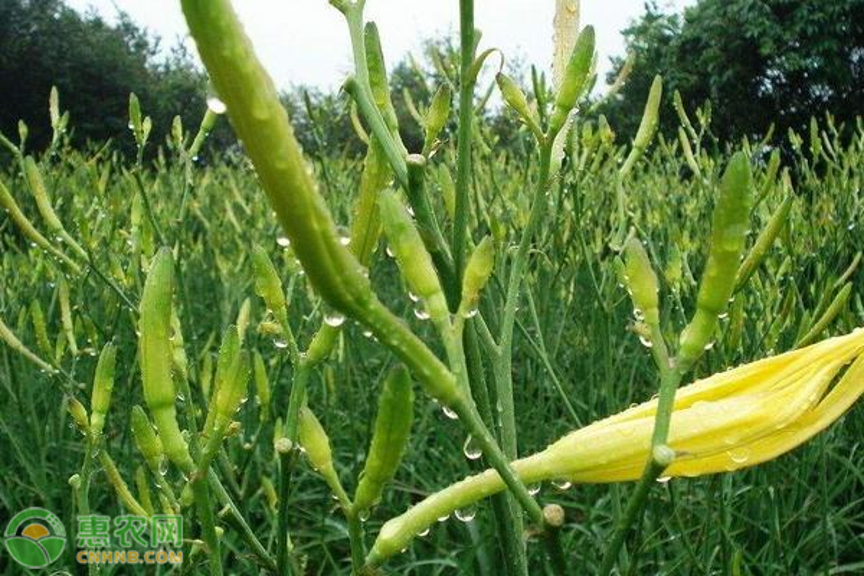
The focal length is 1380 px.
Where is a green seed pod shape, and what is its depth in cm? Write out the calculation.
Position in the image: (162, 357)
Opposite edges: (156, 254), (176, 464)
Apparent span = sqrt((176 - 156)^2 + (464 - 254)^2) = 211 px
Actual span ≈ 5.6 cm
Distance = focal length * actual span / apparent span = 1380 * 5.6 / 211 = 36.6 cm
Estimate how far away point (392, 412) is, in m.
0.325
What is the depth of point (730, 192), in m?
0.327
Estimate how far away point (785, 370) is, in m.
0.378
